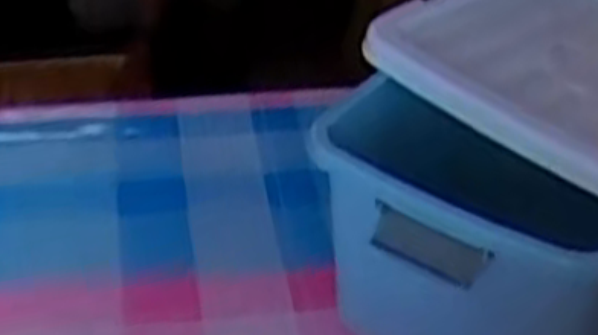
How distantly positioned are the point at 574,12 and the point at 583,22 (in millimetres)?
15

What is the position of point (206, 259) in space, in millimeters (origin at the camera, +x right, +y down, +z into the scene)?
(-93, 93, 1090)

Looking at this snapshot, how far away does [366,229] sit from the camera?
867 millimetres

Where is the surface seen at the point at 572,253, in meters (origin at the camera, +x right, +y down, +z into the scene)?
(0.198, 0.062, 0.781)

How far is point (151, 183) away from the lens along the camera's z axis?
3.739 feet

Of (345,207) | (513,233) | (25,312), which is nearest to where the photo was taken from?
(513,233)

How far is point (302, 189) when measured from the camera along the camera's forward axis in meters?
1.116

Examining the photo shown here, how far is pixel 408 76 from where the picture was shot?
0.931m

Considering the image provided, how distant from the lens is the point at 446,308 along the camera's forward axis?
838 mm

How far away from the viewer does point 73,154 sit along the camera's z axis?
119.1 cm

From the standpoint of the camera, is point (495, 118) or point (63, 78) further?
point (63, 78)

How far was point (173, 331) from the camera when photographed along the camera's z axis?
1.009 meters

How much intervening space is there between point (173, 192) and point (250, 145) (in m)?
0.112

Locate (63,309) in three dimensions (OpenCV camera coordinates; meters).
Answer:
(-0.220, 0.133, 1.013)

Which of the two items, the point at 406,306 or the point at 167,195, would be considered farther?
the point at 167,195

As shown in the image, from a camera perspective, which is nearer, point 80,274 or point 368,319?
point 368,319

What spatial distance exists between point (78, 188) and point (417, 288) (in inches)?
17.65

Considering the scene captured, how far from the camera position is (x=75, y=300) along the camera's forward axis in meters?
1.022

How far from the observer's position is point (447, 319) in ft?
2.754

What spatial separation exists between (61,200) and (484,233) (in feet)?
1.682

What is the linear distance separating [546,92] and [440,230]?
0.186m

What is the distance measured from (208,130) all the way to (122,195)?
0.127m

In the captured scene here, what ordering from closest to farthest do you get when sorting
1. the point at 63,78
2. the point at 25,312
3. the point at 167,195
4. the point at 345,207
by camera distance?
the point at 345,207 → the point at 25,312 → the point at 167,195 → the point at 63,78
